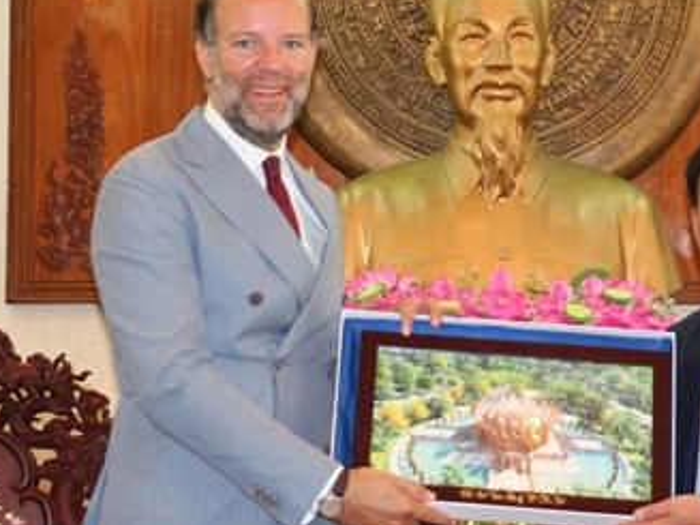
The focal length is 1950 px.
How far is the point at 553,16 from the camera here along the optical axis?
4428 mm

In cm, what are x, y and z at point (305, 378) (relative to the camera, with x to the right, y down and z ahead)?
(-6, 16, 265)

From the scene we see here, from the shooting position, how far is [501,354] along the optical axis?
275 centimetres

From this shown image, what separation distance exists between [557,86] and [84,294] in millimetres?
1177

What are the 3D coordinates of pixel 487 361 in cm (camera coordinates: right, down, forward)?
(19, 14, 275)

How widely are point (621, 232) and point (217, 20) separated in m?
1.44

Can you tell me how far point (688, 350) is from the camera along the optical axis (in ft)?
9.08

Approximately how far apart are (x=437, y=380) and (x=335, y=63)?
1837 millimetres

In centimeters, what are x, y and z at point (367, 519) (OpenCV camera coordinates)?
(2, 34, 259)

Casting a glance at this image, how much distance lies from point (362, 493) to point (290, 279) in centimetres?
30

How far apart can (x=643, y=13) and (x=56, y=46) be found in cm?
134

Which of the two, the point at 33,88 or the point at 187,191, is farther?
the point at 33,88

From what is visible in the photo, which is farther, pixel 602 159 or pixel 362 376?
pixel 602 159

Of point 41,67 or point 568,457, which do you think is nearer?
point 568,457

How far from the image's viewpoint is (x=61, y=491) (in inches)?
142

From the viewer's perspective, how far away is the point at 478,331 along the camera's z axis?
274 cm

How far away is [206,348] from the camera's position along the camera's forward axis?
2.56 metres

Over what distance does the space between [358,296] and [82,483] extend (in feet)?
3.42

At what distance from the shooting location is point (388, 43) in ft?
14.6

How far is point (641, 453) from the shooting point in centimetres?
266

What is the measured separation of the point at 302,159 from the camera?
448 cm
